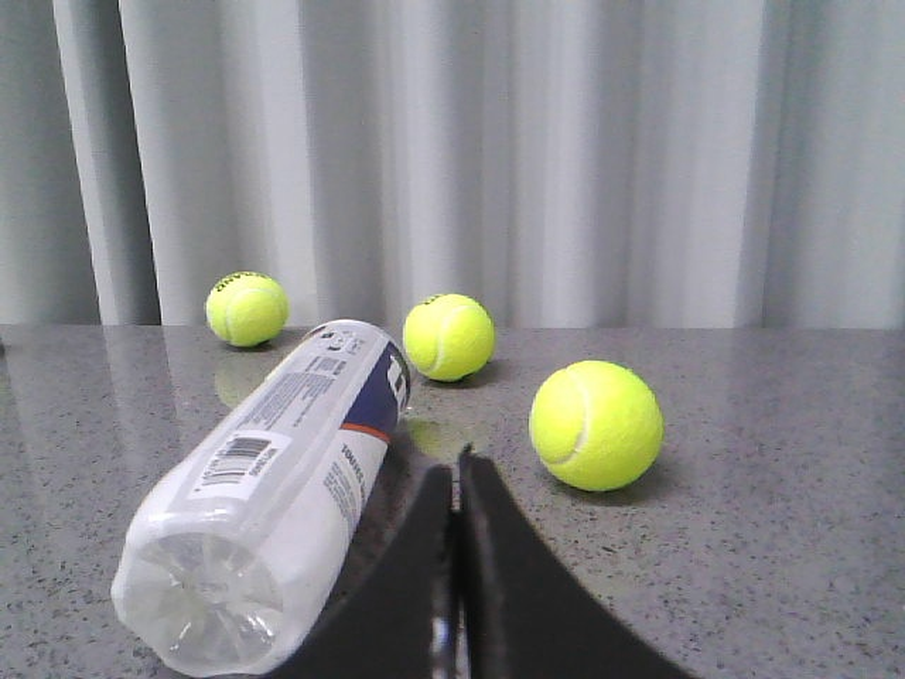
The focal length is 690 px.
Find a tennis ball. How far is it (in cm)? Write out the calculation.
Pixel: (596, 423)
Edges: (529, 425), (662, 425)
Apparent size = 662 − 529 = 133 px
Real size ≈ 6.5 cm
Depth = focal length × real size / apparent size = 690 × 6.5 / 133 = 33.7 cm
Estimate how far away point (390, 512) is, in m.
0.343
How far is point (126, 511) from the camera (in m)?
0.351
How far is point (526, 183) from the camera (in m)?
0.651
